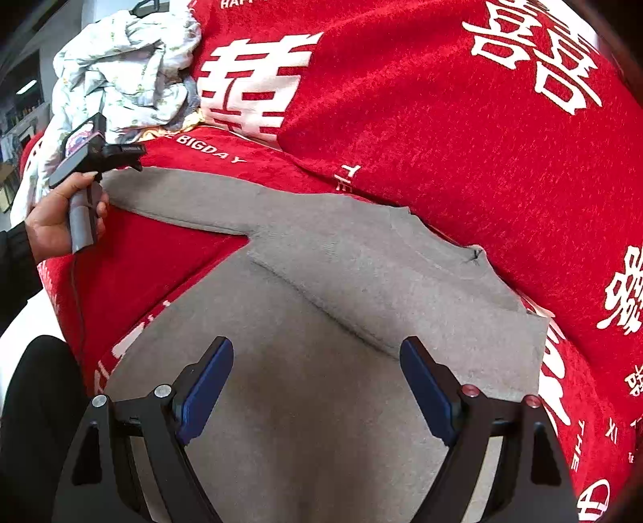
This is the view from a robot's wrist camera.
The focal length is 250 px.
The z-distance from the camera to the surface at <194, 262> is 27.5 cm.
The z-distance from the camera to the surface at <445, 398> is 6.8 cm.
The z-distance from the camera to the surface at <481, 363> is 20.5 cm.
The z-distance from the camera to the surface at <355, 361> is 20.4 cm.
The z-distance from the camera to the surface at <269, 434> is 15.8 cm.
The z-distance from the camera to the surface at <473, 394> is 6.7 cm.
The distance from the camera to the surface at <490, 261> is 31.9 cm.
